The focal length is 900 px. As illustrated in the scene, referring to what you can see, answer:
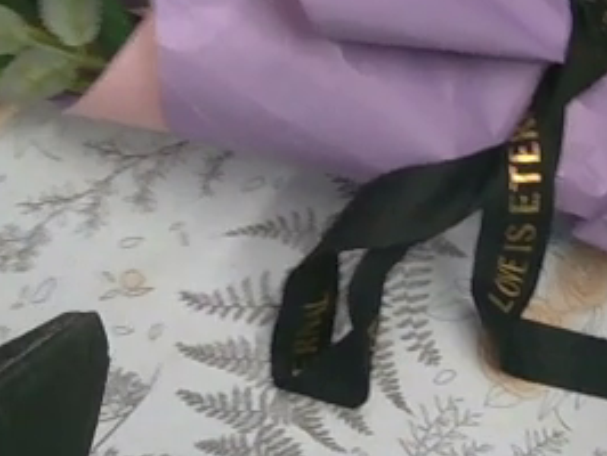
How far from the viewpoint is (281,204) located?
1.155 feet

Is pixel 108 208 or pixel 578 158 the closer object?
pixel 578 158

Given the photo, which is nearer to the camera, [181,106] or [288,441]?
[181,106]

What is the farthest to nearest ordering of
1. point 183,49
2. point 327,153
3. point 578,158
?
point 578,158 > point 327,153 > point 183,49

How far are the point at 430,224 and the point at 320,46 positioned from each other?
6.7 cm

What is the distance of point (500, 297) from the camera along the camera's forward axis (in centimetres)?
32.5

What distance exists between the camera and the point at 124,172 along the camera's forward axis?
34.3cm

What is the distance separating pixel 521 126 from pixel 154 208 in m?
0.140

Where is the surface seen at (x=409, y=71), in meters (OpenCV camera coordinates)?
(0.034, -0.050, 0.285)

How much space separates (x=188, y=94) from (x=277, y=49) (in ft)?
0.097

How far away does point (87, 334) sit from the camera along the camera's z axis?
0.144 m

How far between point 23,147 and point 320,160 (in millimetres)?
118

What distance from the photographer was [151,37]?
268 millimetres

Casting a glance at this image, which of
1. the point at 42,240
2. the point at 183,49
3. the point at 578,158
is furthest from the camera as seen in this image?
the point at 42,240

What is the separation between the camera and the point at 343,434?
35.3 cm

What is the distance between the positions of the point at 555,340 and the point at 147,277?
16.7 cm

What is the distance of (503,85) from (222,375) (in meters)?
0.151

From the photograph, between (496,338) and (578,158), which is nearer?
(578,158)

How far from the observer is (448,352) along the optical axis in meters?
0.361

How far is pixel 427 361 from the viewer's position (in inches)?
14.13

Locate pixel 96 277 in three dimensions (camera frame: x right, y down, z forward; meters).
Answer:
(-0.076, 0.018, 0.341)

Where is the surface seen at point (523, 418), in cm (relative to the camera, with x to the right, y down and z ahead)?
(9.1, 7.9, 36.4)

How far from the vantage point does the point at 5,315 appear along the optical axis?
0.335 meters
